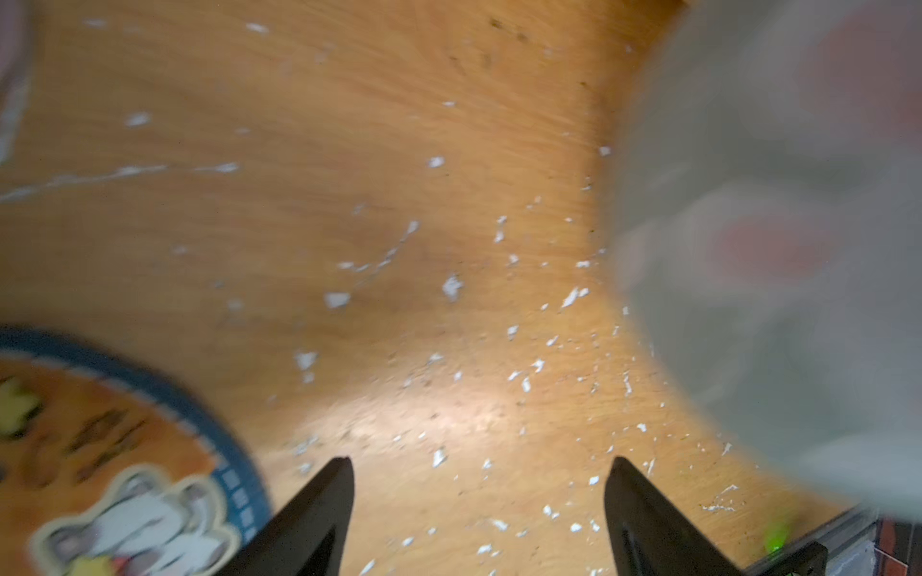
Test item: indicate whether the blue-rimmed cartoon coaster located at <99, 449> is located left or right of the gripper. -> Left, judging by the image.
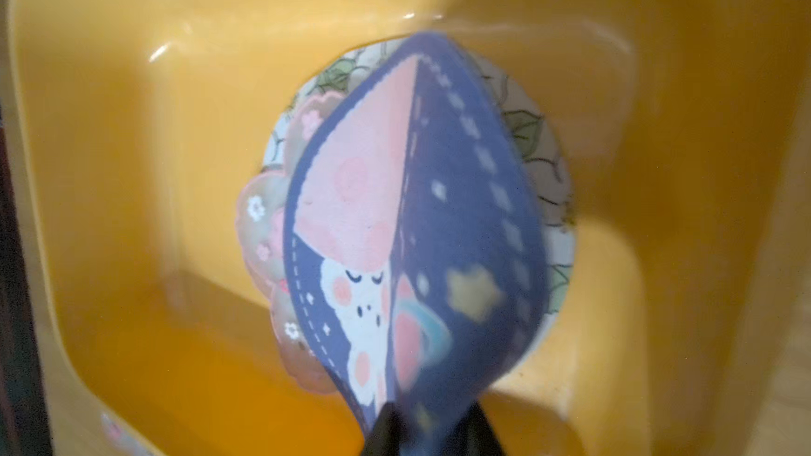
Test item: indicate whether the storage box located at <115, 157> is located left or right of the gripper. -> Left, judging by the image.
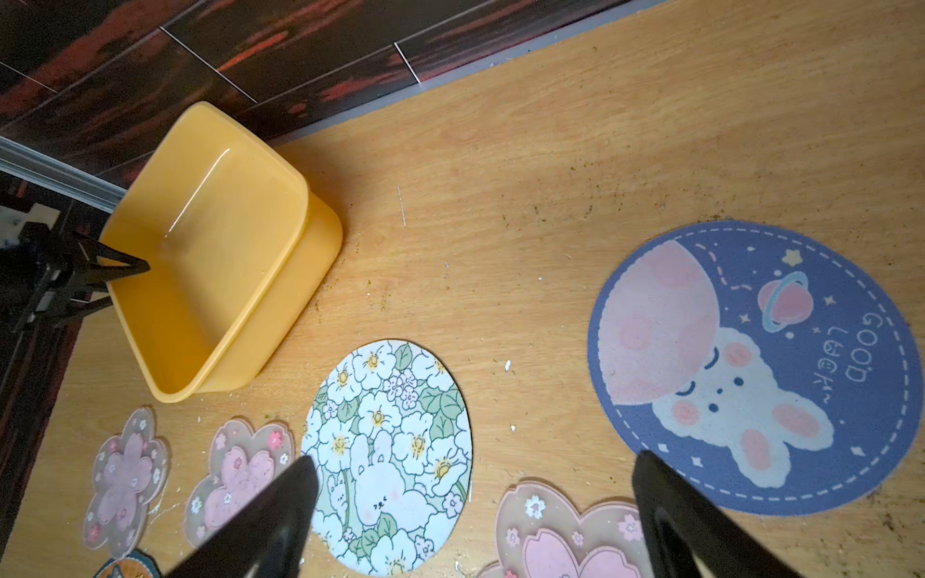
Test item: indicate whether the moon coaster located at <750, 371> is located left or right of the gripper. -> Right, judging by the image.
